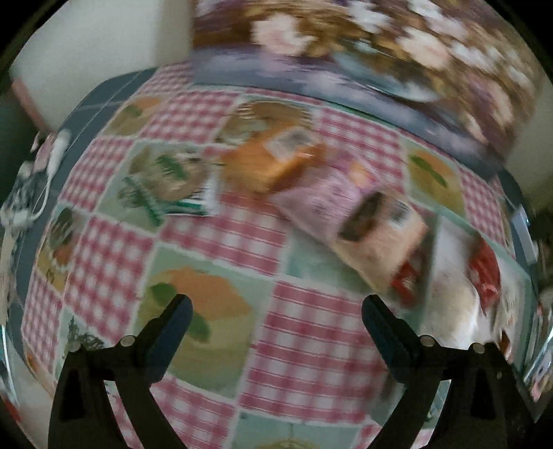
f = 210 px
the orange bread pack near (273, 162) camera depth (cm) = 17.3
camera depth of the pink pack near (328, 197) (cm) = 16.9
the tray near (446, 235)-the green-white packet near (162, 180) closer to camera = green-white packet
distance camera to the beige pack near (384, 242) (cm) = 15.4
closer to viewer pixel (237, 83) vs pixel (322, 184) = pixel (322, 184)
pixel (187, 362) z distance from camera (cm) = 15.0
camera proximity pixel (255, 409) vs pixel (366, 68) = pixel (255, 409)
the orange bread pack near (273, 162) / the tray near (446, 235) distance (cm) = 21.6
